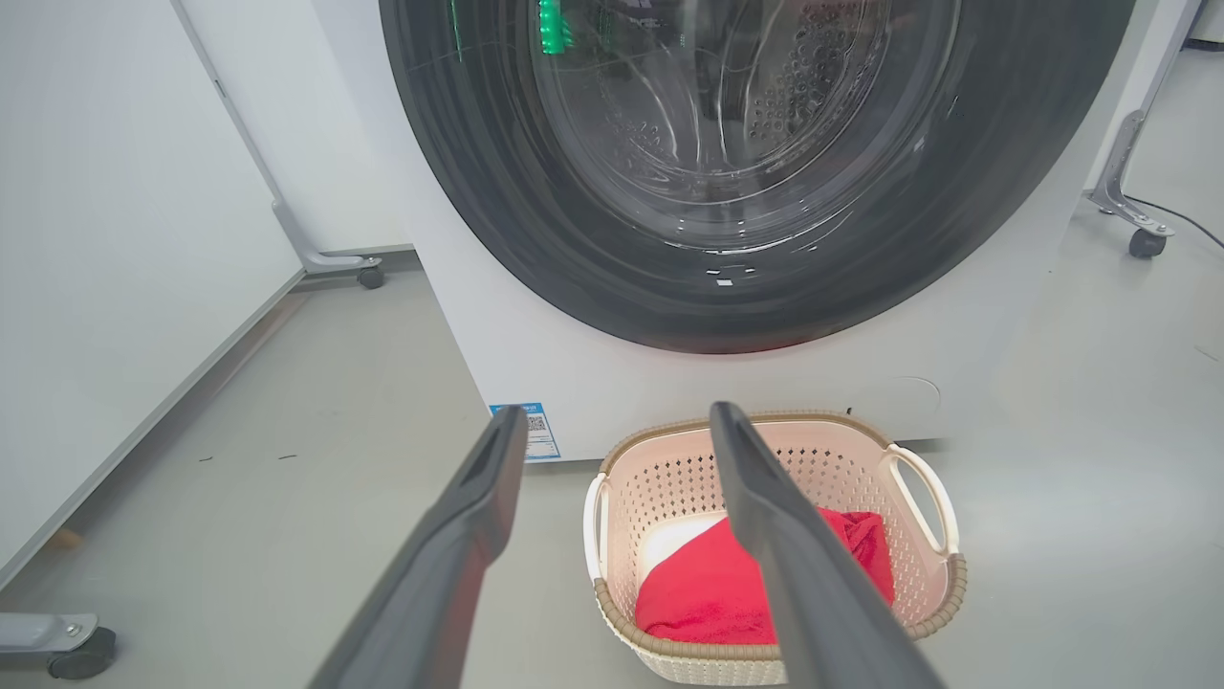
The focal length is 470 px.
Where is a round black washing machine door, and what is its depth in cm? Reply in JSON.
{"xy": [746, 172], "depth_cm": 39.0}
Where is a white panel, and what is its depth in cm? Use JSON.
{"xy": [116, 240], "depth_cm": 63.7}
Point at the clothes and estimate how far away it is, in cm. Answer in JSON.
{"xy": [698, 604], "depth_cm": 37.3}
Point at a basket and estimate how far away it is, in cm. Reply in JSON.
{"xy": [669, 478], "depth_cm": 48.9}
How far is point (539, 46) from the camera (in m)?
0.329
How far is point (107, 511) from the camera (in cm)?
64.4
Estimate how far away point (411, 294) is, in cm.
103.0
